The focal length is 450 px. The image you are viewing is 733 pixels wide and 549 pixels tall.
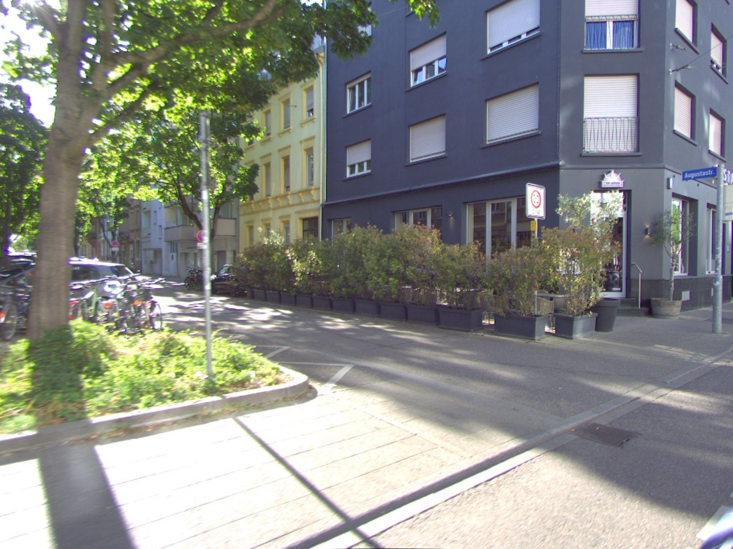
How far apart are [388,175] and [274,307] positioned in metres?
6.85

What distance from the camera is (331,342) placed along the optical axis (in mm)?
8625

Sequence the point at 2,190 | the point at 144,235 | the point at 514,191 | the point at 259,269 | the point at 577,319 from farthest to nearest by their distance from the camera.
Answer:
the point at 144,235
the point at 2,190
the point at 259,269
the point at 514,191
the point at 577,319

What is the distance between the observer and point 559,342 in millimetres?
8243

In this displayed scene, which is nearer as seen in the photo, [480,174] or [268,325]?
[268,325]

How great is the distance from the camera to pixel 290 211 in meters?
24.6

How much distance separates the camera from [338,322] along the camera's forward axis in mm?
11304

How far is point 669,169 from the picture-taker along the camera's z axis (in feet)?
39.0

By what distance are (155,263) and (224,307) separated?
1362 inches

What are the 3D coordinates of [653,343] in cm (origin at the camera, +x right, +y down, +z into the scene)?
(529, 122, 814)

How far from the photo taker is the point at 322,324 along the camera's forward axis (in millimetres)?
11129

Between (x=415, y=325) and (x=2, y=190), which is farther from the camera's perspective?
(x=2, y=190)

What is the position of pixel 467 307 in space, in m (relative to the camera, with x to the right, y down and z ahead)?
(2.29, 0.72, 10.25)

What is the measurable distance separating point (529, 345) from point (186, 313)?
33.5 ft

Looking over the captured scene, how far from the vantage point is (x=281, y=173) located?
25.3 metres

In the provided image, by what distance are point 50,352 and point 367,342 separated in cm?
483

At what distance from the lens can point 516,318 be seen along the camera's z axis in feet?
29.5

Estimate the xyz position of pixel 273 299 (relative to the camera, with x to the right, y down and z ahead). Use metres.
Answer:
(-3.51, 0.92, 17.47)

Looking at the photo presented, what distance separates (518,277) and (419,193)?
840 centimetres

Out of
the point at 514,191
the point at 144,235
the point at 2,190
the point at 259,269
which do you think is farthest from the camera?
the point at 144,235

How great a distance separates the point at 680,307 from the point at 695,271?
3.71m

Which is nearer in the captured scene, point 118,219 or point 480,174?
point 480,174

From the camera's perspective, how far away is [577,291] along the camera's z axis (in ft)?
30.7
